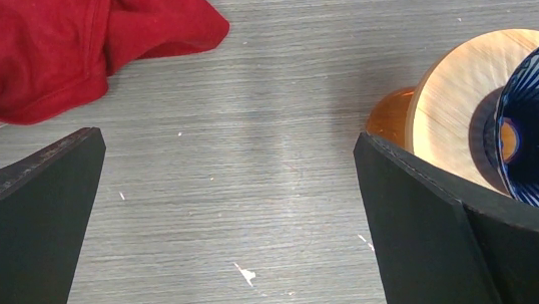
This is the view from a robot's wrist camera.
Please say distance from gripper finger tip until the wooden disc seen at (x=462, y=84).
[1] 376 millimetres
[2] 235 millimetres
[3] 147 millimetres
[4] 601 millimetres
[3]
